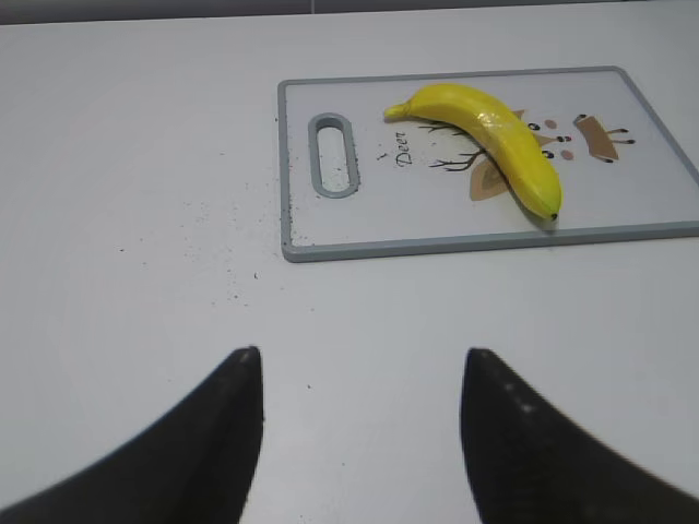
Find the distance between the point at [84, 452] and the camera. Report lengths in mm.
That's 322 millimeters.
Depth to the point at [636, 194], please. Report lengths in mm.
The point at [636, 194] sits about 447 millimeters away.
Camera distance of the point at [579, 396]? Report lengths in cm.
That's 34.1 centimeters.
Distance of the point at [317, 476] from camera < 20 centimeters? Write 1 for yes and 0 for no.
0
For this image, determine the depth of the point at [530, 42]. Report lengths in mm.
Maybe 598 millimeters.
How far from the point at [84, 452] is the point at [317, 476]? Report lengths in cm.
Roughly 14.0 centimeters.
